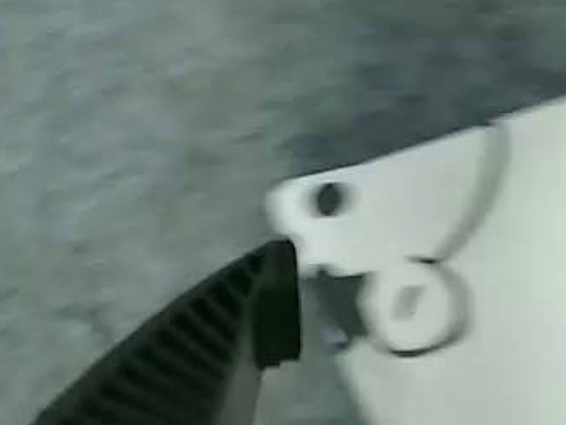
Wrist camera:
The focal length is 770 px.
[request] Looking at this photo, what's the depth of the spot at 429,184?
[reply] 22.7 cm
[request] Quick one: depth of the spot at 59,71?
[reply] 24.6 cm
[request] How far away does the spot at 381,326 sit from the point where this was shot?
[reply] 22.8 cm
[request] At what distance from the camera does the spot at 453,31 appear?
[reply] 23.5 cm
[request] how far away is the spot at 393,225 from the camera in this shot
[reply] 22.8 cm
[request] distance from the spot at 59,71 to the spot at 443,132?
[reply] 12.1 cm
